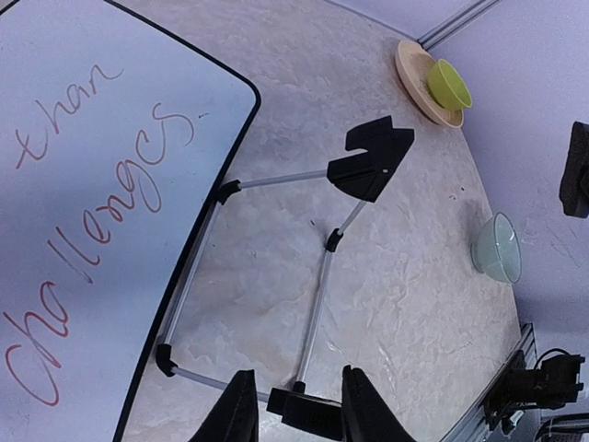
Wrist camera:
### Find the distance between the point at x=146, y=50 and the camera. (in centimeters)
26.5 centimeters

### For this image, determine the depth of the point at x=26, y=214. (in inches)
6.9 inches

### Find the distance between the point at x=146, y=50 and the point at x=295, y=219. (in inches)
8.8 inches

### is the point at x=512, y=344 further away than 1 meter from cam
no

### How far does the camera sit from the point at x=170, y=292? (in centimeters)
22.2 centimeters

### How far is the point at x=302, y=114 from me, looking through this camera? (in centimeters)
35.4 centimeters

